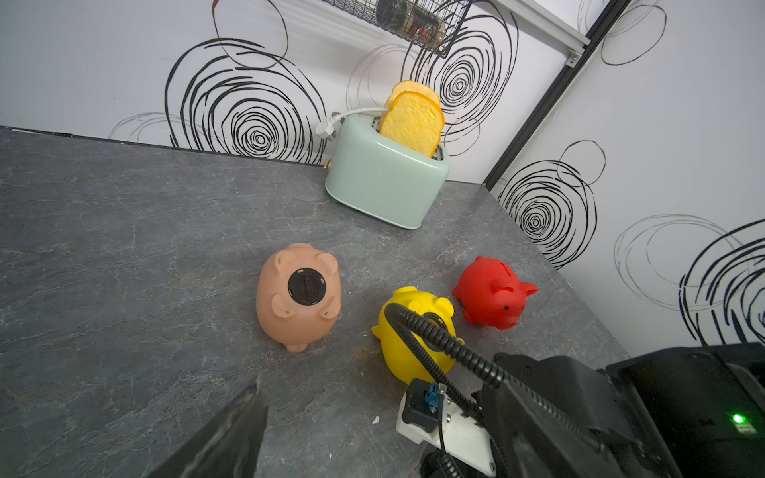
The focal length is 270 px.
### Rotate the picture 270 degrees clockwise. Does the pale pink piggy bank near [299, 283] end up above or below the red piggy bank near [492, 292]?
below

### Scanning the photo from right to left, which object comes up first: the pale pink piggy bank near [299, 283] or the red piggy bank near [492, 292]?
the red piggy bank

